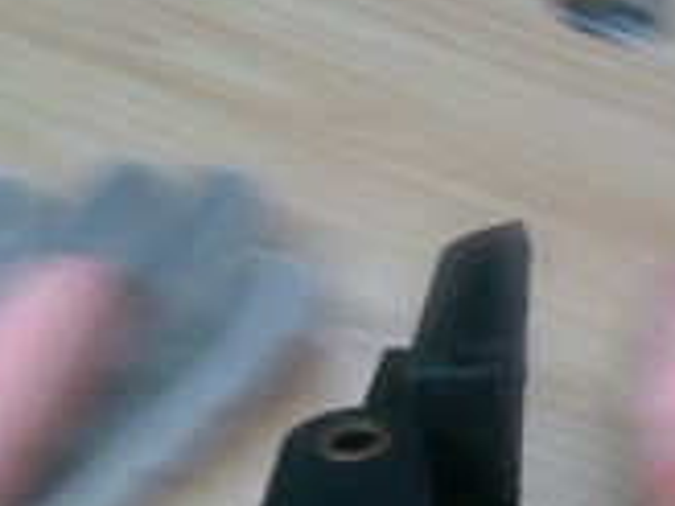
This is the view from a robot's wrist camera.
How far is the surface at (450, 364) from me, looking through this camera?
~7.6 cm.

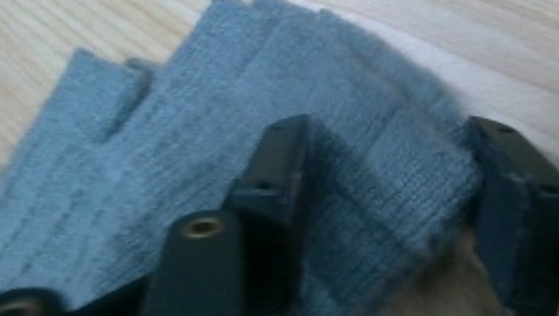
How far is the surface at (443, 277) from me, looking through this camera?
~10.2 cm.

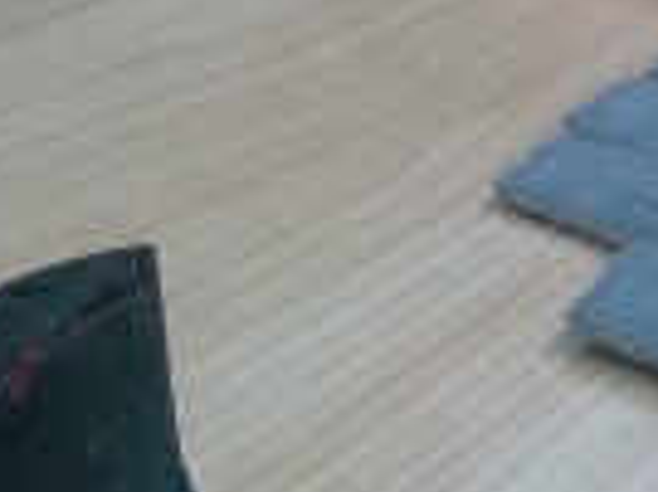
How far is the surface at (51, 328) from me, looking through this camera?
~8.2 cm.

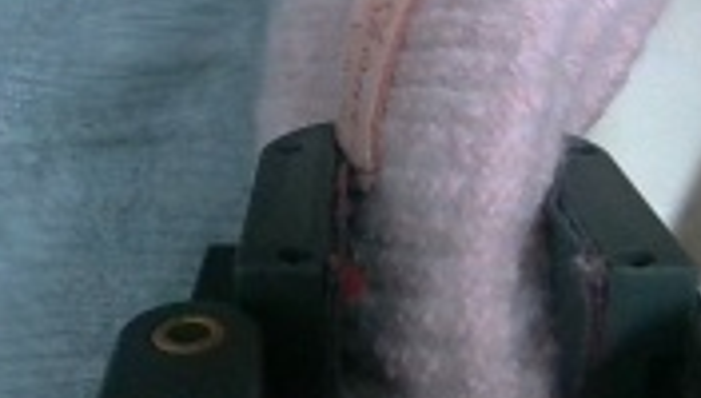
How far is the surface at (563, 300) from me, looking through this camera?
~8.7 cm.

